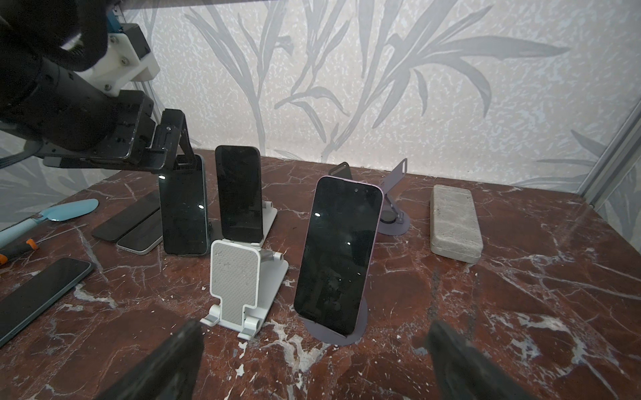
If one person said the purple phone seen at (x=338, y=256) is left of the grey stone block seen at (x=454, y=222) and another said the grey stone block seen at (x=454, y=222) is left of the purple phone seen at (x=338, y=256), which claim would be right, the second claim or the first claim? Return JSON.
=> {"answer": "the first claim"}
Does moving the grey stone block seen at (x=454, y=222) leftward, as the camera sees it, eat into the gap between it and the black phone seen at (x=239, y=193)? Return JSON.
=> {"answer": "yes"}
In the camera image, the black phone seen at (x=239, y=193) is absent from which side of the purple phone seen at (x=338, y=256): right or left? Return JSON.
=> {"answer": "right"}
